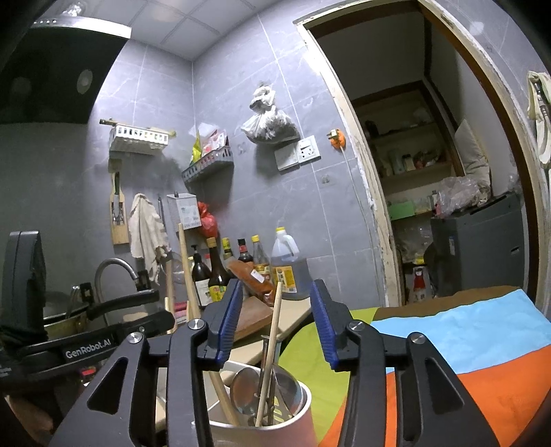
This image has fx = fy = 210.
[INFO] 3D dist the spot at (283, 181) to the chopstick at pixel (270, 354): 70.8 cm
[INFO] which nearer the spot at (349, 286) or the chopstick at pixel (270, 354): the chopstick at pixel (270, 354)
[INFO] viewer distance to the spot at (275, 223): 81.5 cm
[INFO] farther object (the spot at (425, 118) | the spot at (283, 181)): the spot at (425, 118)
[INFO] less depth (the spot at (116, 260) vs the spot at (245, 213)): the spot at (116, 260)
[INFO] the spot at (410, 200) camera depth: 150.0 cm
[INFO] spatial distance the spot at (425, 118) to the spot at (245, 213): 184.0 cm
